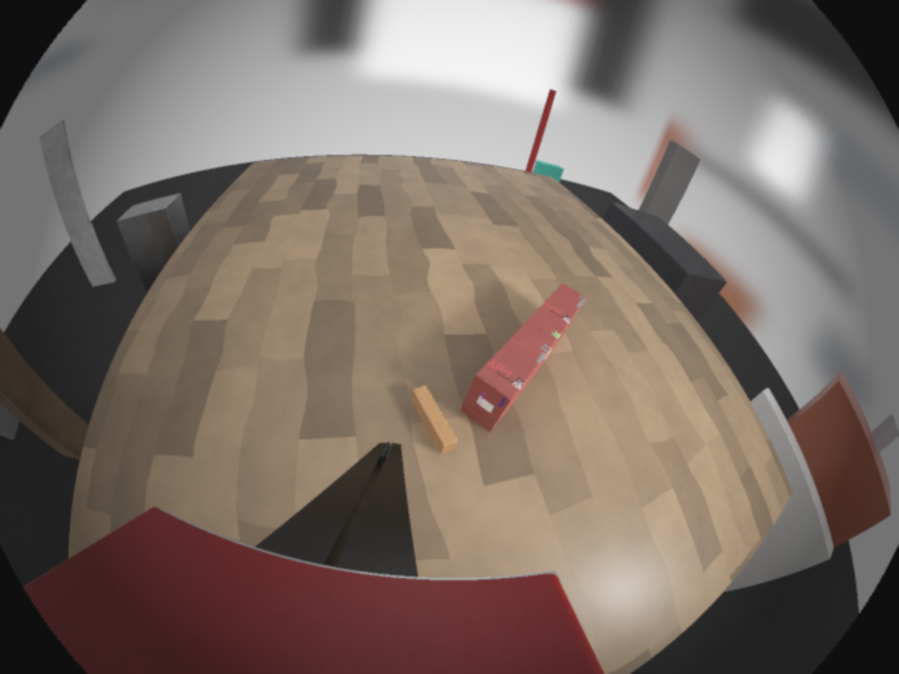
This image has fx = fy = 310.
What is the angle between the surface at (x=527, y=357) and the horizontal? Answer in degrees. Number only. 0
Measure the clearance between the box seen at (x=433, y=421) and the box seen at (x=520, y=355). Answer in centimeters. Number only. 2.8
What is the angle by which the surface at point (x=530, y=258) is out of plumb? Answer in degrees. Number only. 90
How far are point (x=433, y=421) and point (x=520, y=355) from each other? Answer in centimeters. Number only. 10.6
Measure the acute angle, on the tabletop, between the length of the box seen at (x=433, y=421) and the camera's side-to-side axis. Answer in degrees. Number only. 61
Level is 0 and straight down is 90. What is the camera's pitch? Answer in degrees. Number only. 47
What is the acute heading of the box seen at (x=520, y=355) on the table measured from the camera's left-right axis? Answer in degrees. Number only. 51
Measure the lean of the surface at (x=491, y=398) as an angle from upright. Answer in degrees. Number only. 0
